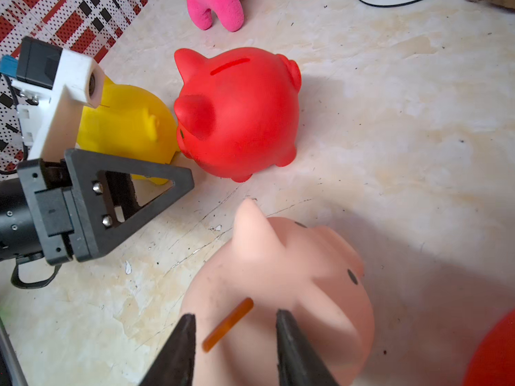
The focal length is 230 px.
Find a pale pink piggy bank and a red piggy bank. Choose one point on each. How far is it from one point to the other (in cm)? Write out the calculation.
Pale pink piggy bank: at (285, 264), depth ≈ 11.3 cm
Red piggy bank: at (236, 110), depth ≈ 18.3 cm
Offset in the image plane ≈ 9.8 cm
Depth offset = 18.3 - 11.3 = 7.0 cm
Total distance = √(offset in the image plane² + depth offset²) = √(9.8² + 7.0²) = 12.0 cm
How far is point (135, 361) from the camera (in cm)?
22.2
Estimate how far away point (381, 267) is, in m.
0.182
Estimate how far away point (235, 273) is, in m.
0.118
